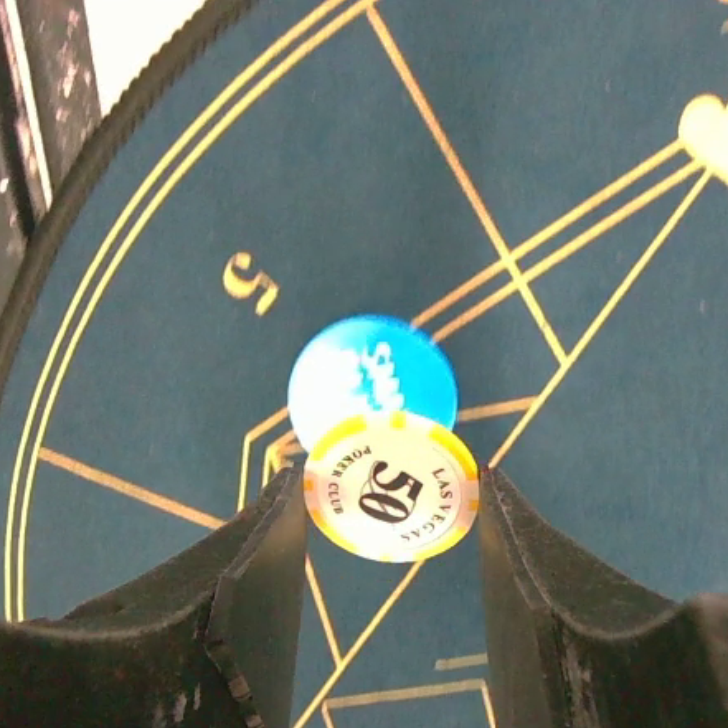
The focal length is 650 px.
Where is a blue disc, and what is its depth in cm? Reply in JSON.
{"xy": [370, 362], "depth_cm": 18.7}
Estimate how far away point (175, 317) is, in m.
0.193
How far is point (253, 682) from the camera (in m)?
0.084
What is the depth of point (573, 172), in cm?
17.5
